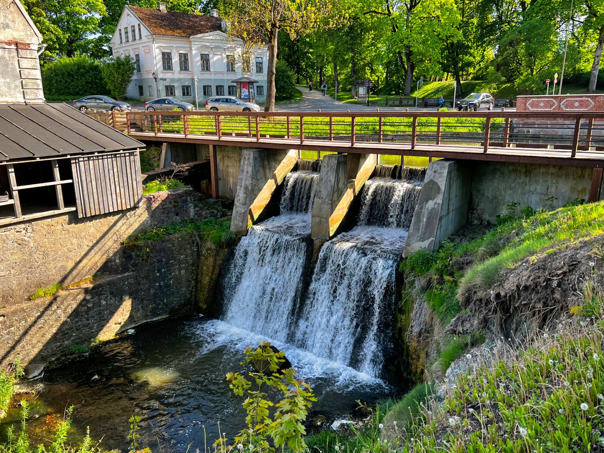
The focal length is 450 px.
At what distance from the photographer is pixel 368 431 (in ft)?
24.8

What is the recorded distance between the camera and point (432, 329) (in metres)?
10.2

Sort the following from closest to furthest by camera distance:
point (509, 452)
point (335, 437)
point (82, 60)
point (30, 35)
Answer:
point (509, 452) < point (335, 437) < point (30, 35) < point (82, 60)

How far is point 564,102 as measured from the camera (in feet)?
58.3

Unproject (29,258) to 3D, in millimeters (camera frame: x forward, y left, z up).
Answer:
(13220, 7990, -940)

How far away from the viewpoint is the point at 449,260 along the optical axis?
1106cm

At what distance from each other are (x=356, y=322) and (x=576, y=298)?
270 inches

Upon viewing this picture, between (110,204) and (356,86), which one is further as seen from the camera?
(356,86)

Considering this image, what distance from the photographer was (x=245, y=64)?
1049 inches

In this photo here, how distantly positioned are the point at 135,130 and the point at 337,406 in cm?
1928

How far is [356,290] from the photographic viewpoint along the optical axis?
492 inches

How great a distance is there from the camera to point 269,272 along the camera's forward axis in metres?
14.9

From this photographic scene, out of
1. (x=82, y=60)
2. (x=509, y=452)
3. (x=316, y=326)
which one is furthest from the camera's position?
(x=82, y=60)

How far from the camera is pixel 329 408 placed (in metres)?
10.3

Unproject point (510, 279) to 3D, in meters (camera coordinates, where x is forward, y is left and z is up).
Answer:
(7.54, -3.52, -0.89)

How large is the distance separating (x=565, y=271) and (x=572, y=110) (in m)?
13.8

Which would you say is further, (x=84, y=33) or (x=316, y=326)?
(x=84, y=33)

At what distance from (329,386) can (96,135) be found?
1097cm

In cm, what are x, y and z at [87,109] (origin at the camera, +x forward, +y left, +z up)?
(3057, 1457, 794)

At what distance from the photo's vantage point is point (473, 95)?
30.2 meters

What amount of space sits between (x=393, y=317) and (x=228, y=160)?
35.0ft

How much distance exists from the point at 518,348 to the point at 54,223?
13.1 meters

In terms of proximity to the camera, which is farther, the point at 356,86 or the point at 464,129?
the point at 356,86
